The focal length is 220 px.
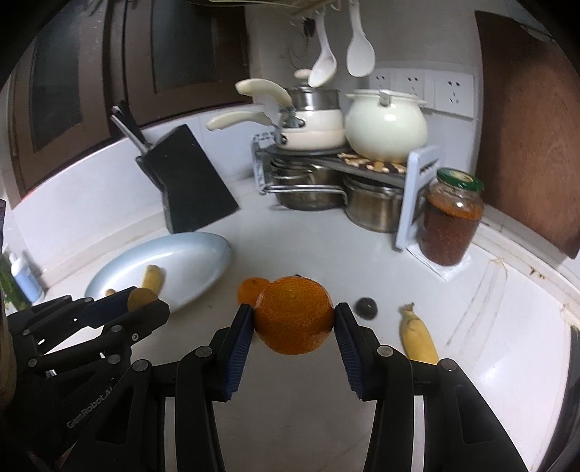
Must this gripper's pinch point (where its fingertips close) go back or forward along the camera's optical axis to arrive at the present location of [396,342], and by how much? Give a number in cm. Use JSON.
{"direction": "forward", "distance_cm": 9.4}

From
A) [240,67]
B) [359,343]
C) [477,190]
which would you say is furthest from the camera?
[240,67]

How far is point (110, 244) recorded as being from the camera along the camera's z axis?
42.8 cm

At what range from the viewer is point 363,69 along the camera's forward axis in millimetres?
302

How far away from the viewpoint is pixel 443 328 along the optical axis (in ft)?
0.735

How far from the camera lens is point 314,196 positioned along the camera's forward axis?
469mm

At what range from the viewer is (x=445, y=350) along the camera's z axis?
199 mm

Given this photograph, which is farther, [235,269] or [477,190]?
[235,269]

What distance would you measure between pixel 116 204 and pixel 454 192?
0.681 metres

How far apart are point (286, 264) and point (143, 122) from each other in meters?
0.513

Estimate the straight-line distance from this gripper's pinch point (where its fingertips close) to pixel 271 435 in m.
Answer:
0.138

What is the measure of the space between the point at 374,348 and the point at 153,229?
0.570 m

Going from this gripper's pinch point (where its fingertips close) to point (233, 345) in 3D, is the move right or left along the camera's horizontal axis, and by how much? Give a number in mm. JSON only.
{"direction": "left", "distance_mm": 26}

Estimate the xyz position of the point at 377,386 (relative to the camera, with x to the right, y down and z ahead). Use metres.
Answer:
(0.029, 0.047, 0.062)

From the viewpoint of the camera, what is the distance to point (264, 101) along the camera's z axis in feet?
1.718

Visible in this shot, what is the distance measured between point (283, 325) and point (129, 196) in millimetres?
533

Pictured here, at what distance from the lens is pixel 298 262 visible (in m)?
0.357

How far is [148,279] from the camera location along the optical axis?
303 millimetres

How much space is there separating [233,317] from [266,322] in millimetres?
183

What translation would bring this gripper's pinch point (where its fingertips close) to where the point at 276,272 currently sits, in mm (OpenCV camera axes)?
(-27, -2, 213)

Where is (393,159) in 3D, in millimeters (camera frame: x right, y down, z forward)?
(172, -154, 334)

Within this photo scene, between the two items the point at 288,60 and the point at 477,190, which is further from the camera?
the point at 288,60

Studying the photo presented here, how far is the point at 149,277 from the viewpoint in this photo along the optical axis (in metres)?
0.305

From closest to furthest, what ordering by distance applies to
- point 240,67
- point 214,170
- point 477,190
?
point 477,190, point 214,170, point 240,67

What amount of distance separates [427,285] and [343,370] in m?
0.184

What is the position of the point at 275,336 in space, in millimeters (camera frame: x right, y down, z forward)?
(-9, 45, 109)

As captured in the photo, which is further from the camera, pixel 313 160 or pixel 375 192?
pixel 313 160
